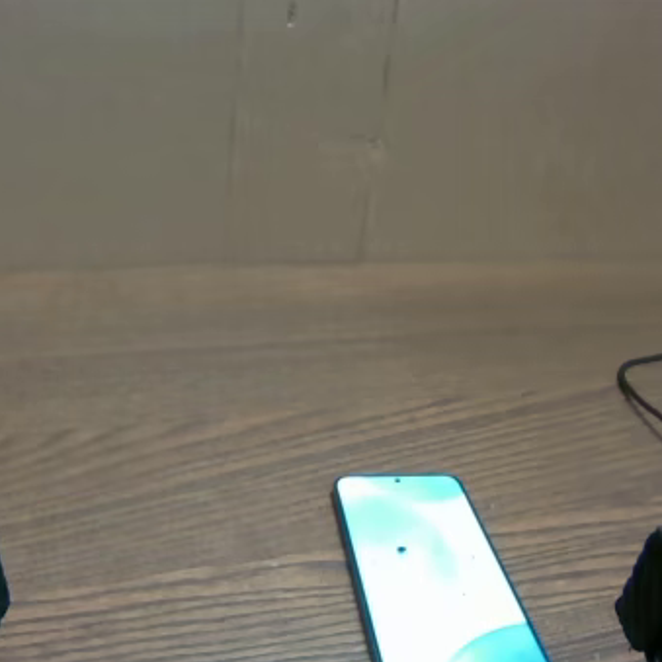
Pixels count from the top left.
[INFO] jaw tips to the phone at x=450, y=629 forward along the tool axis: 4.9 in
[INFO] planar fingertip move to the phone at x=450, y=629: 2.8 in to the right and 6.4 in down
